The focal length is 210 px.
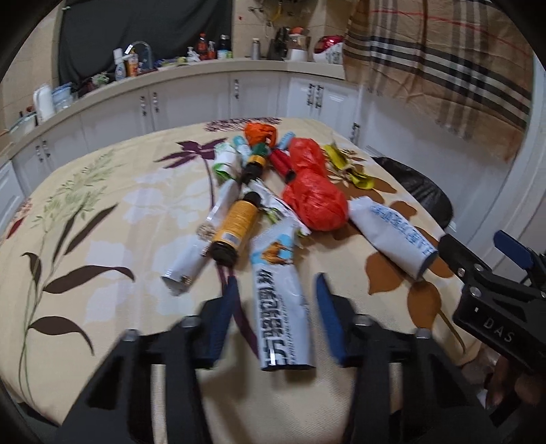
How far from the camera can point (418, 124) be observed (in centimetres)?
45.4

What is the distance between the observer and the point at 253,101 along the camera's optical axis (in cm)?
103.1

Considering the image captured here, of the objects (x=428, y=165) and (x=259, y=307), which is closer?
(x=259, y=307)

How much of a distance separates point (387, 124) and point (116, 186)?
742 mm

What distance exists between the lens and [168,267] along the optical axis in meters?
0.144

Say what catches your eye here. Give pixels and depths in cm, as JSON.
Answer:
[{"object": "white sachet", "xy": [282, 301], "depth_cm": 10.4}]

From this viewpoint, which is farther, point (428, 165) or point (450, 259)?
point (428, 165)

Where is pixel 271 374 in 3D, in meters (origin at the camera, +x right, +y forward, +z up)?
(-0.003, 0.097, -0.081)

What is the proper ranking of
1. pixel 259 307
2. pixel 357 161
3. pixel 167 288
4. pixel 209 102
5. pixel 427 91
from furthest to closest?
pixel 209 102 → pixel 427 91 → pixel 357 161 → pixel 167 288 → pixel 259 307

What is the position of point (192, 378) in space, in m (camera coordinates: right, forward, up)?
(-0.025, 0.048, -0.045)

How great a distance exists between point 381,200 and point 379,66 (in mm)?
539

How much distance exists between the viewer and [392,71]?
0.399 metres

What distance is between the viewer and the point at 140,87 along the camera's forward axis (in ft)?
2.300

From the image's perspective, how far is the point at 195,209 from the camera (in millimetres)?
195

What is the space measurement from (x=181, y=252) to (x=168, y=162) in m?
0.183

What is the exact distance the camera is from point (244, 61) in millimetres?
827

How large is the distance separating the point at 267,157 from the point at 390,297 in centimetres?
20.2

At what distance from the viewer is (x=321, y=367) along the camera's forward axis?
101 mm
